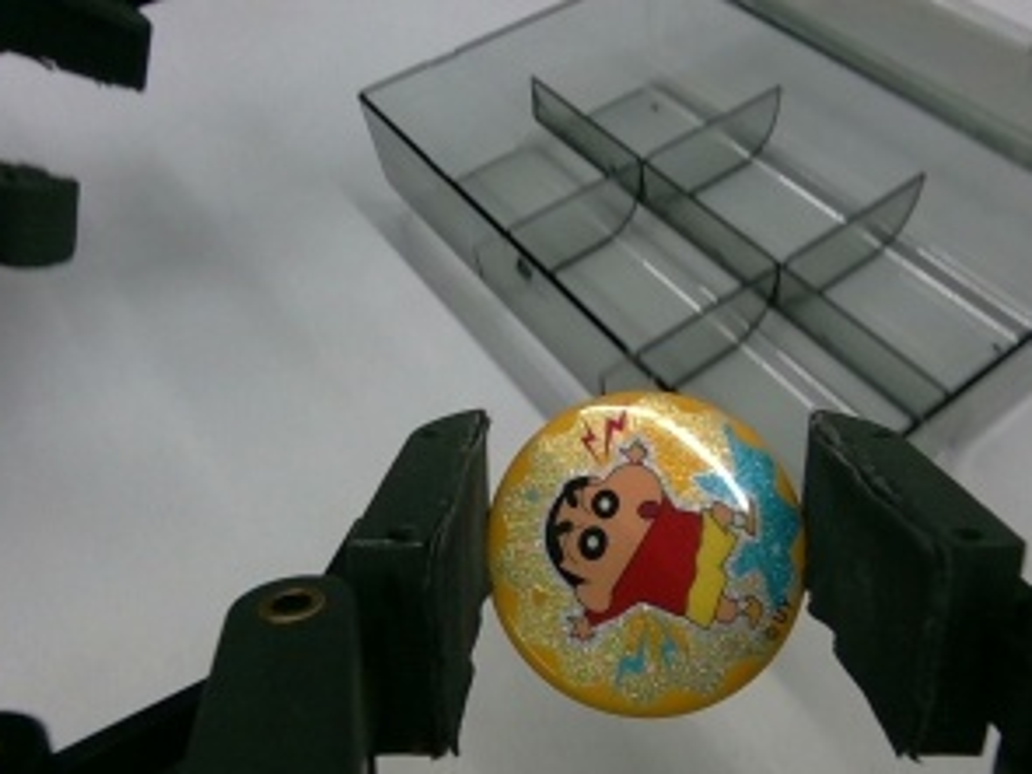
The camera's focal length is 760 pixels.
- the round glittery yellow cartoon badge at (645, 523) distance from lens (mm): 87
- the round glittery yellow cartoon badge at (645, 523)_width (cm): 3.6
